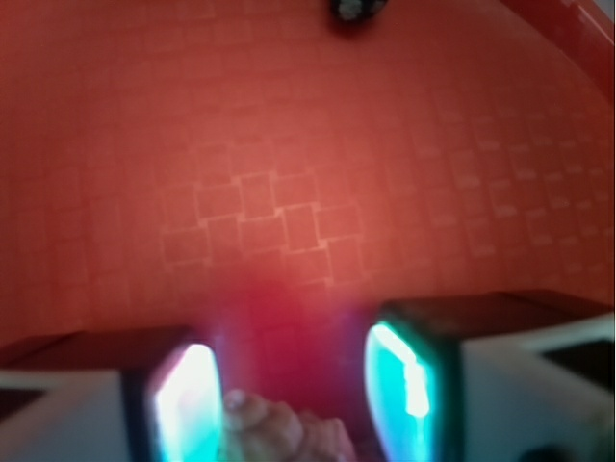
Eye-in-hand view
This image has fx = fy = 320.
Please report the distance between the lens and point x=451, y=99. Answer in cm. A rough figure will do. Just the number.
8
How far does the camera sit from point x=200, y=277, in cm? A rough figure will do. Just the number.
7
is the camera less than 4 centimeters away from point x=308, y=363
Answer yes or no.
no
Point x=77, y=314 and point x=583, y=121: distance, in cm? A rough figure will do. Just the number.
14
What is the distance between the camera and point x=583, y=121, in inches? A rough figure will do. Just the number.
3
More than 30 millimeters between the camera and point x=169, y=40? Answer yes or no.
yes
